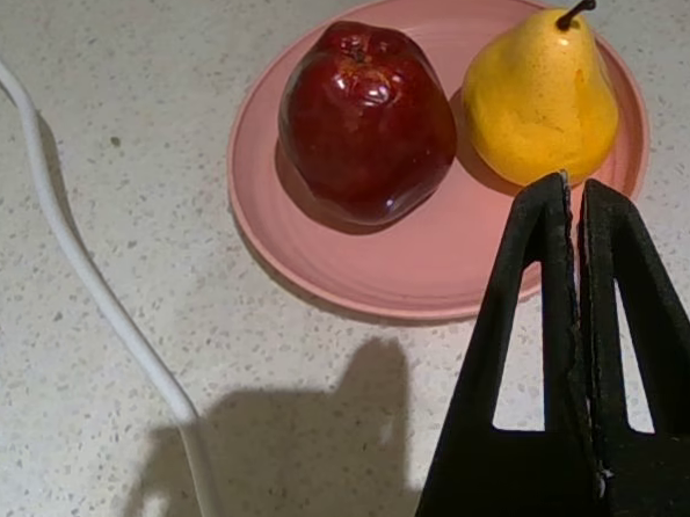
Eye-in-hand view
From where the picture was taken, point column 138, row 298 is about 35 centimeters away.
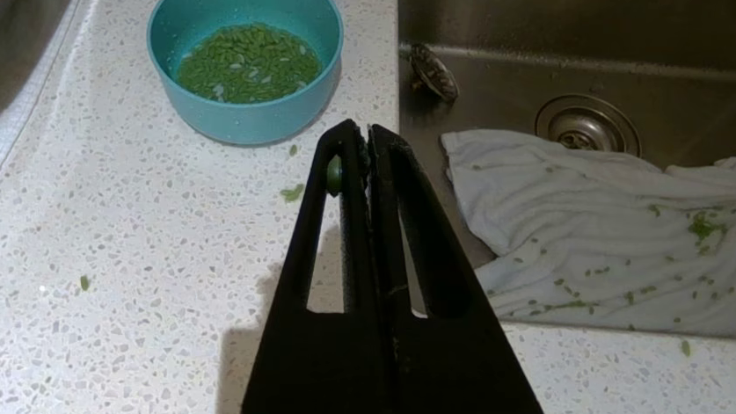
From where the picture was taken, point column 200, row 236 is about 29 centimeters away.
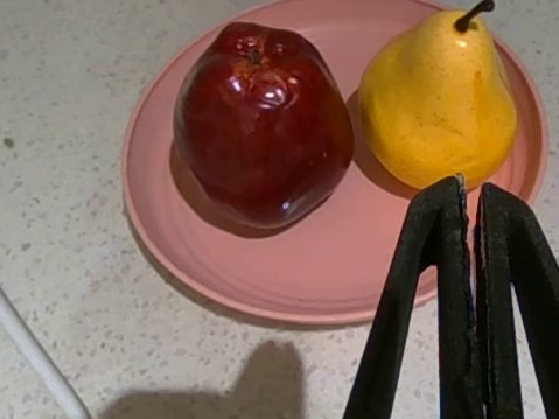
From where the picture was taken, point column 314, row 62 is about 29 centimeters away.
